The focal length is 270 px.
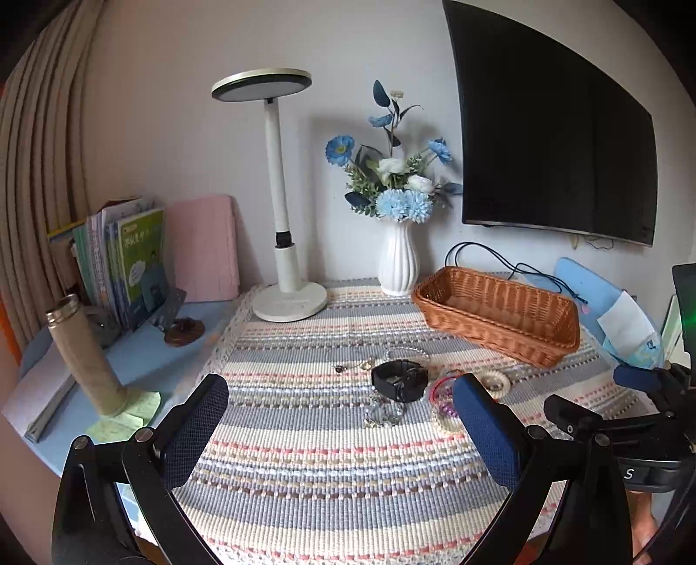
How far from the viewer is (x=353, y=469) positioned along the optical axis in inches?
9.21

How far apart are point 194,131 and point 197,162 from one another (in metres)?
0.09

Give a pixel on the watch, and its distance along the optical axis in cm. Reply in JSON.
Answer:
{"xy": [399, 381], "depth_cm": 29.7}

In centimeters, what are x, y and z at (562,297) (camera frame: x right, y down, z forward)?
(41.4, 0.2, 38.0)

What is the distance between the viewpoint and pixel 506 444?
0.197ft

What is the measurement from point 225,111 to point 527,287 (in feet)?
2.50

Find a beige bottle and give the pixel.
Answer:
(85, 356)

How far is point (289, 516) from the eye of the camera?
18.5 cm

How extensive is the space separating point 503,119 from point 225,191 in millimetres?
647

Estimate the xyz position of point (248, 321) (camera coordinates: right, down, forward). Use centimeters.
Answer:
(-18.6, 4.9, 50.9)

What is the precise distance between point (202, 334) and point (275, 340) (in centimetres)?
16.5

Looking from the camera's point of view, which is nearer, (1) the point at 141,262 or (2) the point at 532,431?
(2) the point at 532,431

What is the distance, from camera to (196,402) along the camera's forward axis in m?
0.08

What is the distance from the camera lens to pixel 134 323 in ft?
1.66

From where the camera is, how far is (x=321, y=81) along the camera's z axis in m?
0.46

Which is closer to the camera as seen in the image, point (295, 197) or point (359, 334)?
point (359, 334)

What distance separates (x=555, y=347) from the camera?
27.2cm

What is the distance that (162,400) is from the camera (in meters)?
0.32

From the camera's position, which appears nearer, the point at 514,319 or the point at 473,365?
the point at 473,365
